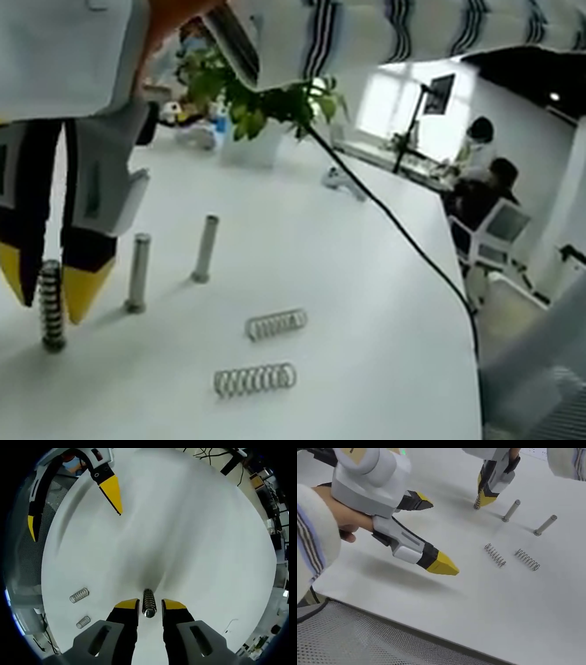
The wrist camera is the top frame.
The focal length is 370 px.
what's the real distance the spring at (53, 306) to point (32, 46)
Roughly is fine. Approx. 15 cm.
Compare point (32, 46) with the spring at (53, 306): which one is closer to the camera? Point (32, 46).
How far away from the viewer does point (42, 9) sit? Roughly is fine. Approx. 7 cm.
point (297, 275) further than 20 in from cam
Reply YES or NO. NO.
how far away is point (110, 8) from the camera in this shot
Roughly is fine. Approx. 9 cm.
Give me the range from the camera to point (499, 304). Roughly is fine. Approx. 137 cm.
